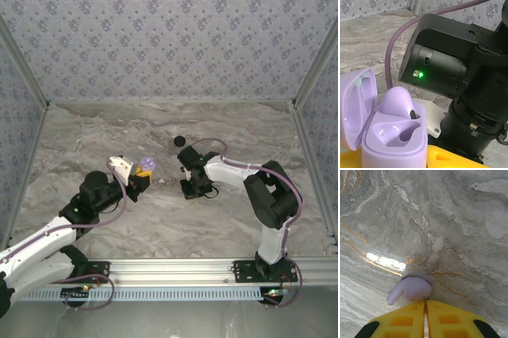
How far apart, point to point, are the pale purple charging case near (390, 137) and the lid near (344, 106)? Answer in a sentence.
Answer:
The straight-line distance between the pale purple charging case near (390, 137) and the lid near (344, 106) is 21 millimetres.
Estimate the true distance between point (454, 126) and point (419, 56). Answer in a sentence.
Answer:
Measured in 3D, the distance from point (454, 126) to point (419, 56) is 94 millimetres.
Is the pale purple charging case near (390, 137) farther from the camera than point (411, 14), or is it the other way around? Answer in a sentence.
Answer:
In this photo, of the pale purple charging case near (390, 137) and point (411, 14), the more distant one is point (411, 14).
Which is at less depth: the lid near (344, 106) or point (431, 62)? Answer in a sentence.
Answer:
When the lid near (344, 106) and point (431, 62) are compared by distance to the camera, the closer is the lid near (344, 106).
Point (419, 56) — depth? Answer in a sentence.
Answer:
The distance from the camera to point (419, 56) is 196 millimetres.
Estimate the distance from the camera to point (406, 100). Answer in a sentence.
Answer:
Point (406, 100) lies at roughly 88 millimetres from the camera.
